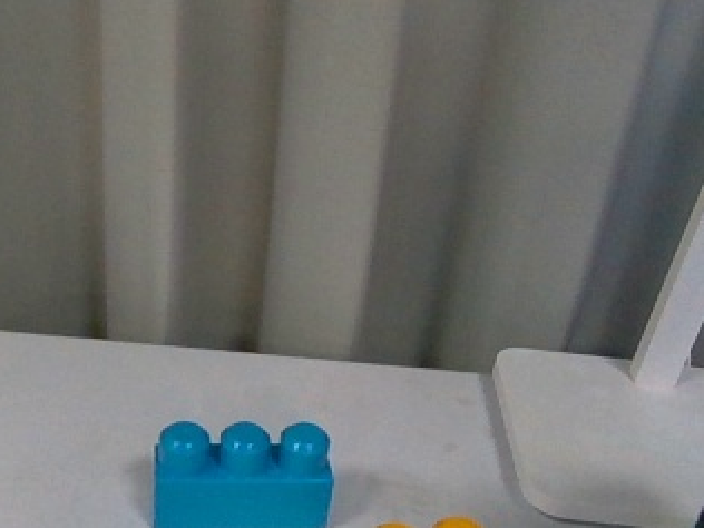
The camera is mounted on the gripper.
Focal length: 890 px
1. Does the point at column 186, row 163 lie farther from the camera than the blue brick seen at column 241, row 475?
Yep
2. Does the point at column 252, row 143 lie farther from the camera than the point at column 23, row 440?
Yep
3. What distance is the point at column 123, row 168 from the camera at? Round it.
64 cm
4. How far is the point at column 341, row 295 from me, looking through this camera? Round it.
69 cm
